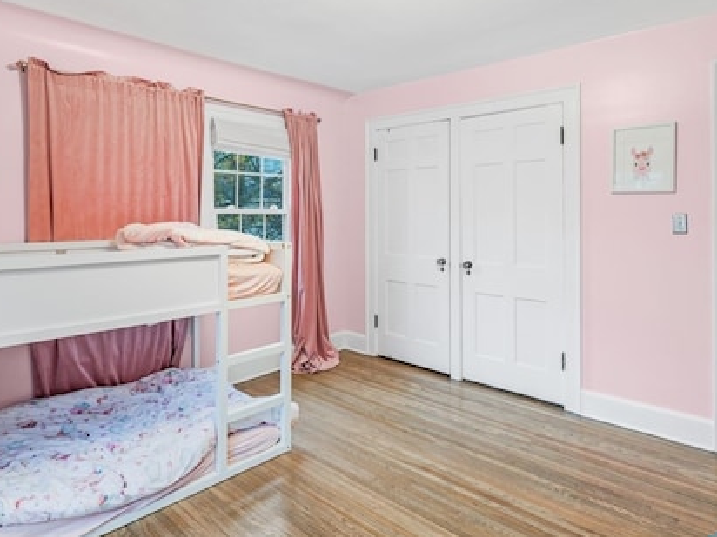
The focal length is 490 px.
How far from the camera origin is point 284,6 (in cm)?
239

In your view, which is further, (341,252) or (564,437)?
(341,252)

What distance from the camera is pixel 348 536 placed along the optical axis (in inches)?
77.5

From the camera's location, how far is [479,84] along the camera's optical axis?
3.49m

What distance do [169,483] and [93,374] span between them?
109cm

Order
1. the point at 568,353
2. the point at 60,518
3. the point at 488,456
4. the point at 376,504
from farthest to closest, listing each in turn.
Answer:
the point at 568,353 → the point at 488,456 → the point at 376,504 → the point at 60,518

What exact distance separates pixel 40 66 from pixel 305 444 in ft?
8.22

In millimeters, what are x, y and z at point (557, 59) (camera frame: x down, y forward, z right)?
(-1358, 3112, 1279)

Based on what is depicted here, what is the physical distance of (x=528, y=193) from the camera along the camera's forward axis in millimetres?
3331

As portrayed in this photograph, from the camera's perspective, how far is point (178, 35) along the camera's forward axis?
2778 mm

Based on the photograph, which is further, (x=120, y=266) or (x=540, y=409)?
(x=540, y=409)

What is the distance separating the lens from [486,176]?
11.6ft

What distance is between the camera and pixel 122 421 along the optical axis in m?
2.46

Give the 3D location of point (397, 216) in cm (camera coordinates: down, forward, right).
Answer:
(-46, 411, 32)

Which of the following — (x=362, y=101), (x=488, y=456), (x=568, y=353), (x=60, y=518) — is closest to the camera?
(x=60, y=518)

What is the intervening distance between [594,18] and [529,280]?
1634 millimetres

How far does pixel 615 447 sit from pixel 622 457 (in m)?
0.12

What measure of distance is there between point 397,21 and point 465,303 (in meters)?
2.06

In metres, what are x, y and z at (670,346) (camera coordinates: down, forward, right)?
(0.43, 2.86, 1.74)

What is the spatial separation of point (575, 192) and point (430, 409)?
1.66 meters

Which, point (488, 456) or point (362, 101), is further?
point (362, 101)

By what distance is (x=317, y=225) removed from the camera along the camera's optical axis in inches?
158

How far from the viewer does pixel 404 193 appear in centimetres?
404
